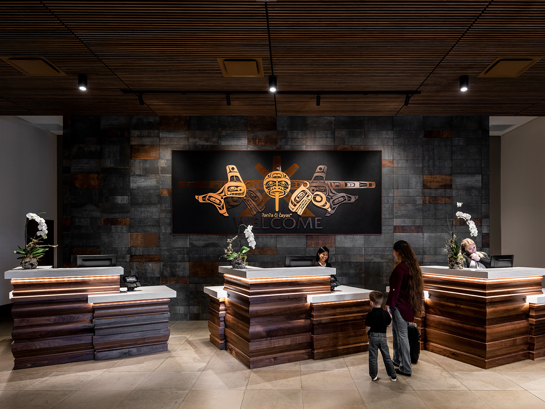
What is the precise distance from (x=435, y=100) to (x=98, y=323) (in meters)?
6.58

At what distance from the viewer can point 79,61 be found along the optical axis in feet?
17.6

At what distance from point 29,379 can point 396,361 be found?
14.9ft

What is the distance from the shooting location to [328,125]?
312 inches

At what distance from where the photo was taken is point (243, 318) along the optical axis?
5195mm

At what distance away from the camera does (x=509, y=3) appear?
12.7 ft

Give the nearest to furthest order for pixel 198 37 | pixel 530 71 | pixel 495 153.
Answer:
pixel 198 37 < pixel 530 71 < pixel 495 153

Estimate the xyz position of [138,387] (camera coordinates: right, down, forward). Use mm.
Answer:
(-1510, 2060, 4413)

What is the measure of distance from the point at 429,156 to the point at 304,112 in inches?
107

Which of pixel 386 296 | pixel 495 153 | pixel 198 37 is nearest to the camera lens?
pixel 198 37

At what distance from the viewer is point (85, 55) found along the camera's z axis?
5.17 m

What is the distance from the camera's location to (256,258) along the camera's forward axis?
778 cm

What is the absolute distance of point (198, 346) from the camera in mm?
6088

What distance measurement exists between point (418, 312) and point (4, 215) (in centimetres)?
867

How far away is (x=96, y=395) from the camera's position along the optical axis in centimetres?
421

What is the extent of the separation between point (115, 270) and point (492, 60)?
6054mm

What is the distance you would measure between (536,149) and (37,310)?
33.4ft

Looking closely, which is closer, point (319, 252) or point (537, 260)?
point (319, 252)

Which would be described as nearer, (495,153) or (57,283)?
(57,283)

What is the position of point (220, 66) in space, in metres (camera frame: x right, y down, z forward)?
(-0.73, -1.94, 5.51)

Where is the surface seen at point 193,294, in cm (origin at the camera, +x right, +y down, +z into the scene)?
(-157, 181, 782)

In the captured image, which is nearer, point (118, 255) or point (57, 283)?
point (57, 283)

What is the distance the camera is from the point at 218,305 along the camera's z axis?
5.94 meters
